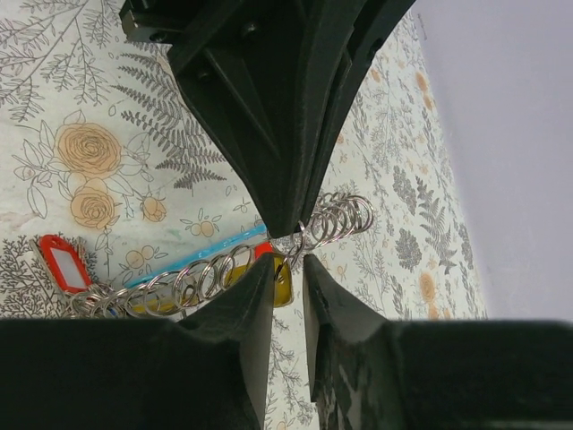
<question>Suppose the blue strip seen at [243, 236] and the red tag seen at [60, 255] swapped spots. In the image, which side of the blue strip seen at [243, 236] would the red tag seen at [60, 255] then be on: right or left?</question>
<answer>right</answer>
<question>For the longest reach from an image edge to the red tag seen at [60, 255], should the arm enter from the left or right edge?</question>
<answer>right</answer>
